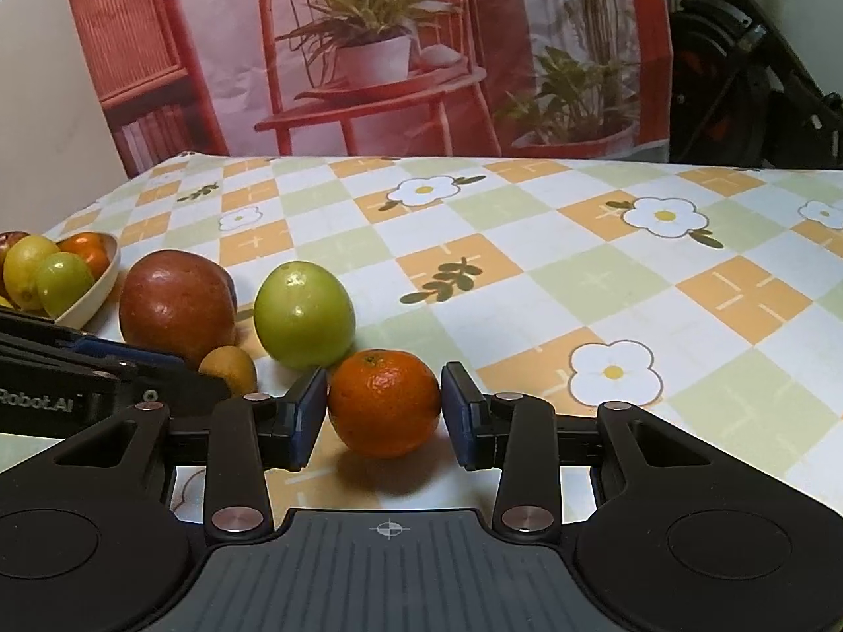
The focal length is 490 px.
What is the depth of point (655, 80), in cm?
98.7
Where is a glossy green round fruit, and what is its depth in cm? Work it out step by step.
Pixel: (301, 311)
Edge pixels: (254, 321), (353, 308)
Size in the image = √((353 - 254)² + (321 - 308)²) = 100 px
Real size ≈ 4.4 cm
Distance = focal length × real size / size in the image = 490 × 4.4 / 100 = 21.6 cm
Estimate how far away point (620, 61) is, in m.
0.952
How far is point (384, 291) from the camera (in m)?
0.265
